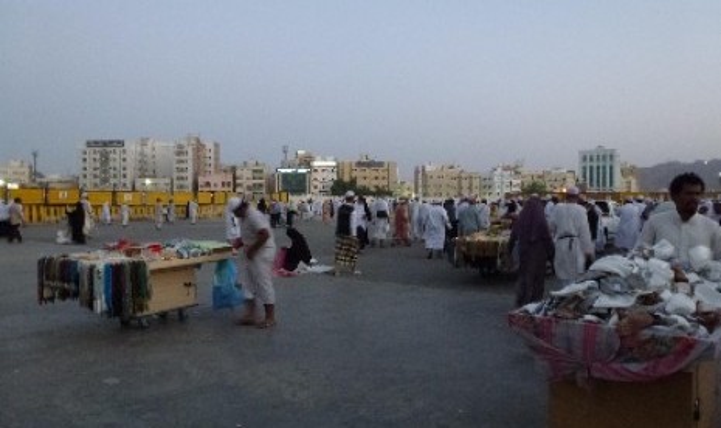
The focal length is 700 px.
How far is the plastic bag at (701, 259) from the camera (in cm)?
469.9
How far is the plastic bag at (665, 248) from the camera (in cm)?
462.5
